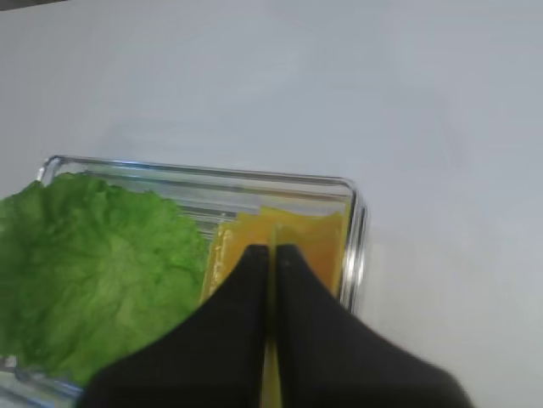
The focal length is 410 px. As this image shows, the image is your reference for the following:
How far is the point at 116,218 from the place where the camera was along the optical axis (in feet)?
0.881

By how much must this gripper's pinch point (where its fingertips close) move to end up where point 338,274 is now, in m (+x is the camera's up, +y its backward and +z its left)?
(-0.012, -0.059, -0.029)

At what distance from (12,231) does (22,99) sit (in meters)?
0.231

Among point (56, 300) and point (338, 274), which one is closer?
point (338, 274)

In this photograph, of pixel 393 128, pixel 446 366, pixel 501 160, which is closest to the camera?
pixel 446 366

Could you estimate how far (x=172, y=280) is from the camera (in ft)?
0.812

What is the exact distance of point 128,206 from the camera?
0.269 metres

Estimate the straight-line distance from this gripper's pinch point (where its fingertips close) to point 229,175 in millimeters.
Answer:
127

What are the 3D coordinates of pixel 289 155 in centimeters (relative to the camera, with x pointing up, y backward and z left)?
(2.4, -27.9, -1.1)

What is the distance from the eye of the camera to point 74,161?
0.257 meters

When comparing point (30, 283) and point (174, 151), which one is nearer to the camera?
point (30, 283)

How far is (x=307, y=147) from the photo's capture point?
27.6cm

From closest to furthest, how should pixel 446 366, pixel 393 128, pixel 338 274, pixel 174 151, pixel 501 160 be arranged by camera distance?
pixel 338 274, pixel 446 366, pixel 501 160, pixel 393 128, pixel 174 151

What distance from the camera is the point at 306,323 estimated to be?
0.075 m

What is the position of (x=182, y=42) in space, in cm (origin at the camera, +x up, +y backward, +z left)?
(12.5, -35.0, 7.7)

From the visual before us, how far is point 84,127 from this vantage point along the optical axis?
36.0 cm

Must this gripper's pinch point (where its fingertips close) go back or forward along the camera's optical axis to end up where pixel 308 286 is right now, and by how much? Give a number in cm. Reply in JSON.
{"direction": "back", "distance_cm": 3.1}

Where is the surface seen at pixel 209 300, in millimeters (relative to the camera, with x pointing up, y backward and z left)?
(-22, -85, 13)

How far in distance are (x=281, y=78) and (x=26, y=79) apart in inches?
10.83

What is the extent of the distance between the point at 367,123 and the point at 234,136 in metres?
0.095

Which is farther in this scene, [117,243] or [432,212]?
[117,243]

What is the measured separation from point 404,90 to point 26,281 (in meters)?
0.251

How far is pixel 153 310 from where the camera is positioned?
0.244 m

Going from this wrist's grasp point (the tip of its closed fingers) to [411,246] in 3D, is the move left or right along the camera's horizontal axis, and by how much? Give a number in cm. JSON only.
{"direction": "right", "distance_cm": 7.7}

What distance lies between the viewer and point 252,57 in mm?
318

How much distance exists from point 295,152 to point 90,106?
0.203 m

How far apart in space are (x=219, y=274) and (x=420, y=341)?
113 millimetres
